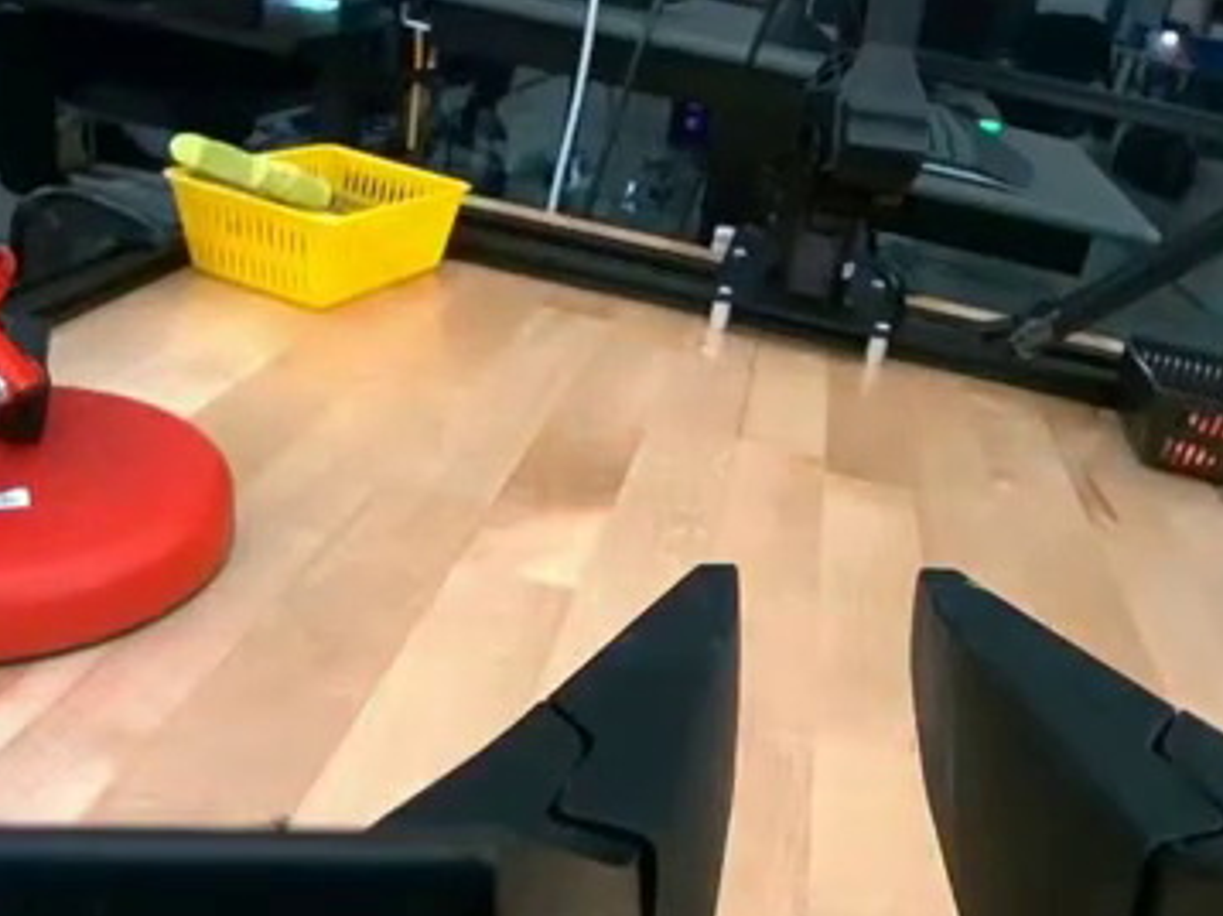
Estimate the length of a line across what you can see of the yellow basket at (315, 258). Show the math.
Actual size ≈ 15.8 cm
Edges: (186, 227), (452, 227)
Size in the image = 452 - 186 = 266 px
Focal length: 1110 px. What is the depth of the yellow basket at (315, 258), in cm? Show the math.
Depth = focal length * actual size / size in the image = 1110 * 15.8 / 266 = 65.9 cm
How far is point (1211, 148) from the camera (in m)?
3.573
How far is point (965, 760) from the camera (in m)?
0.087
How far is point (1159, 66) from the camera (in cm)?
360.7
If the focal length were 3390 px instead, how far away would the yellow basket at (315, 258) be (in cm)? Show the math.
Depth = focal length * actual size / size in the image = 3390 * 15.8 / 266 = 201.4 cm
